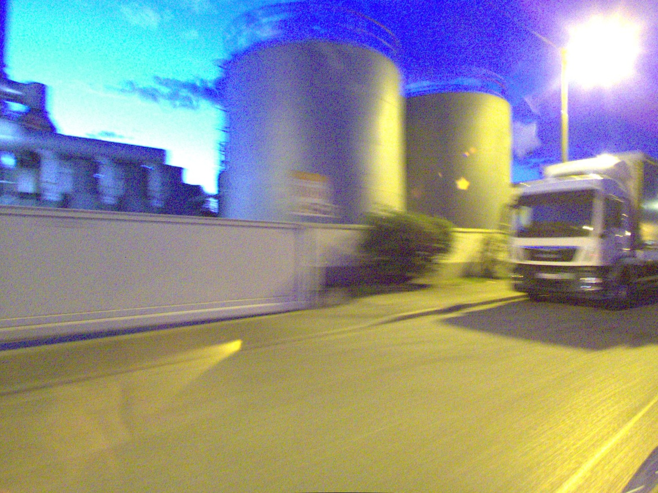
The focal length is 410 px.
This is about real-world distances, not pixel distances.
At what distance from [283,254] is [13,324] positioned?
4.75 m

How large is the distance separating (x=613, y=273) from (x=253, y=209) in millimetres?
10182

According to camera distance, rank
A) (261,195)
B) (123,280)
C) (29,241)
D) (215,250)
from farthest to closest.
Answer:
(261,195), (215,250), (123,280), (29,241)

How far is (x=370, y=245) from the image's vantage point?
1125 cm

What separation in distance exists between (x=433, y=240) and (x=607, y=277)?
4.44 metres

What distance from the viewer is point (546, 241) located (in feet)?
32.0

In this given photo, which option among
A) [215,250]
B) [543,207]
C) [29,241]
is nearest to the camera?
[29,241]

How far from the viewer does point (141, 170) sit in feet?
78.1

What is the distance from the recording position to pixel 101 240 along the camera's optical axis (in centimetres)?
689

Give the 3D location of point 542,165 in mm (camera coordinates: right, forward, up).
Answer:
(6479, 12112, 2370)

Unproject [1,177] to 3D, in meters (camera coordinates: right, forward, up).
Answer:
(-17.87, 22.97, 3.61)

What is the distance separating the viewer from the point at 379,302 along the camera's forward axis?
30.1ft

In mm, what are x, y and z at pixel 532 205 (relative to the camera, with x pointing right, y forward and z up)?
(5679, 11167, 1112)

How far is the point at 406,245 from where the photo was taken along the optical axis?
11.0 m

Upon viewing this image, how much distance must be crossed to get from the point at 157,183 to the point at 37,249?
59.1 feet

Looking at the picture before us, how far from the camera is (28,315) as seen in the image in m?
6.30

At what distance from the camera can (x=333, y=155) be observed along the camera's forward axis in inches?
512

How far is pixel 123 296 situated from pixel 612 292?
1027cm

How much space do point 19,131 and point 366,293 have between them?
19069 mm

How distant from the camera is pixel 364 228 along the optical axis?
38.5 ft

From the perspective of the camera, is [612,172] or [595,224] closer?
[595,224]

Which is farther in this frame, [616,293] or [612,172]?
[612,172]

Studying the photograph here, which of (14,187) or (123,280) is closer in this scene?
(123,280)
